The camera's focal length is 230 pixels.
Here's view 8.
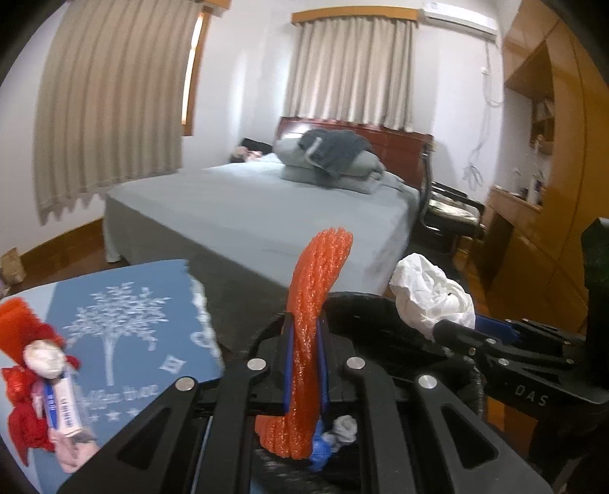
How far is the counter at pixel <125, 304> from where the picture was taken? 0.30 m
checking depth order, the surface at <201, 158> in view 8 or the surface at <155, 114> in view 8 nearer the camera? the surface at <155, 114> in view 8
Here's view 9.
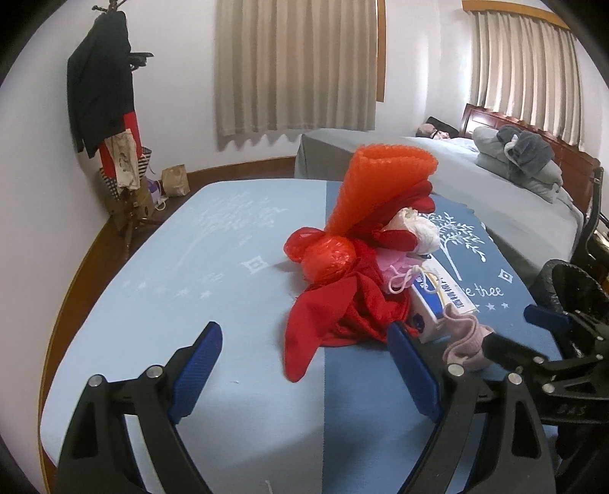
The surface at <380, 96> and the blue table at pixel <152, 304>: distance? 2.70 m
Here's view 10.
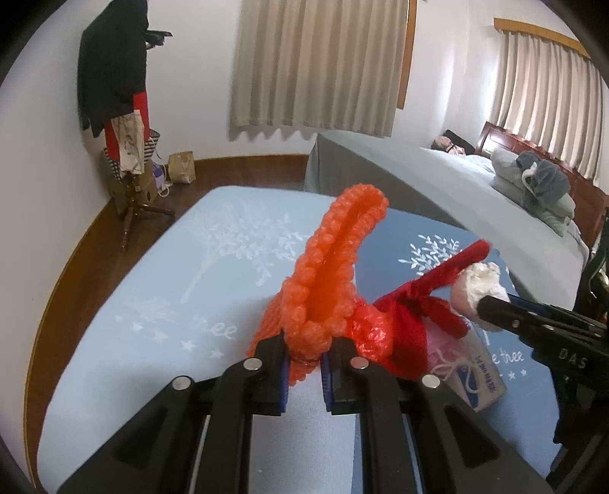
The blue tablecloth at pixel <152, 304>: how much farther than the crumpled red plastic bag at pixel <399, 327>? 0.03 m
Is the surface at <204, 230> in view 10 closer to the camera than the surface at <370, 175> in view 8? yes
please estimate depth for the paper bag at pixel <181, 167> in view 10 1.59 m
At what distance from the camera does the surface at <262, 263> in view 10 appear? 0.27 m
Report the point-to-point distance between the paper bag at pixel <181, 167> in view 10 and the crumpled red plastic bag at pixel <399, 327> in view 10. 1.94 m
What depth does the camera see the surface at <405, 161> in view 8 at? 1.96 m
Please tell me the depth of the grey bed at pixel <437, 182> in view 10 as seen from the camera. 0.83 m
